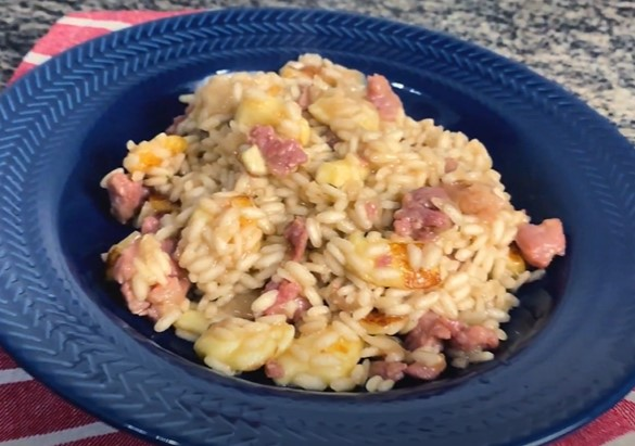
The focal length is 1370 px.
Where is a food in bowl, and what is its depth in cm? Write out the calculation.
Location: (322, 233)
Edge pixels: (104, 185), (541, 272)
Size in the image = √((541 - 104)² + (272 - 185)²) = 446 px
Actual size ≈ 17.6 cm
Distance = focal length × actual size / size in the image = 1370 × 17.6 / 446 = 54.1 cm
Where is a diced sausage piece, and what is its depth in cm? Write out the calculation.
Location: (421, 215)
Edge pixels: (403, 236), (444, 190)
Size in the image = √((444 - 403)² + (236 - 190)²) = 62 px
Actual size ≈ 2.4 cm
Distance = focal length × actual size / size in the image = 1370 × 2.4 / 62 = 53.0 cm
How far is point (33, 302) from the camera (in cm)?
48.9
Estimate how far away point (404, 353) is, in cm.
51.9
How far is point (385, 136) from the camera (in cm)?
57.4
